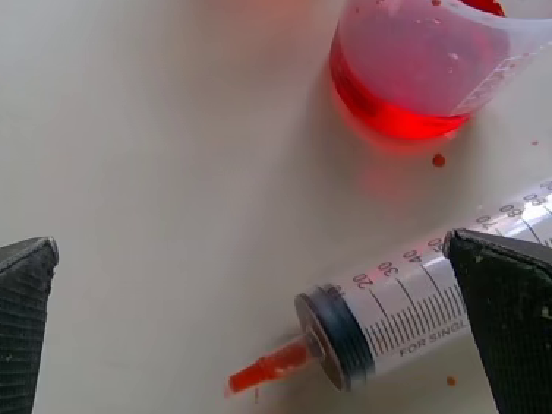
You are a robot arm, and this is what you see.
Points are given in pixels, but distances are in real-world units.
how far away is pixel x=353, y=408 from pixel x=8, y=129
18.0 centimetres

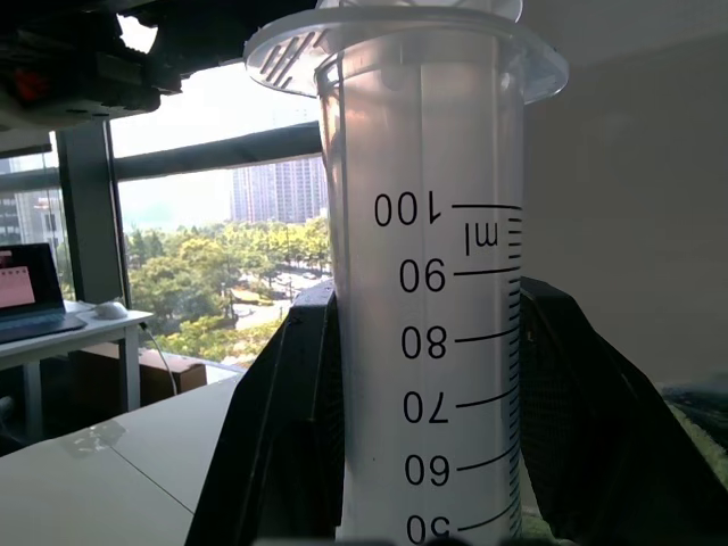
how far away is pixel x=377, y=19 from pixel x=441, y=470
7.2 centimetres

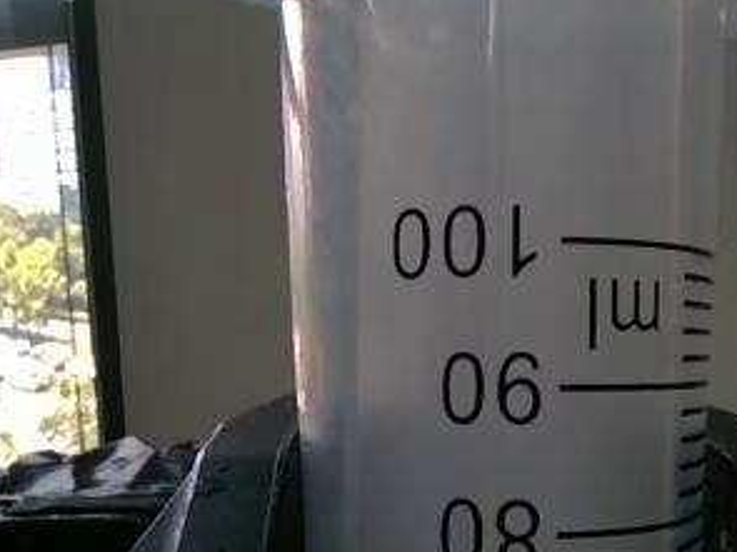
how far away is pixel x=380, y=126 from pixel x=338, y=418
2.2 centimetres

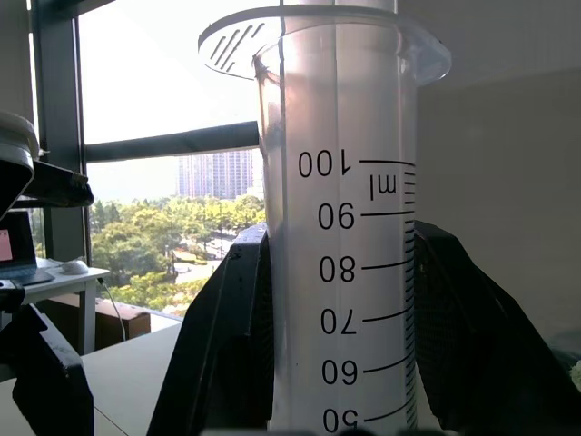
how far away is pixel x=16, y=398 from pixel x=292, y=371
12.6 centimetres

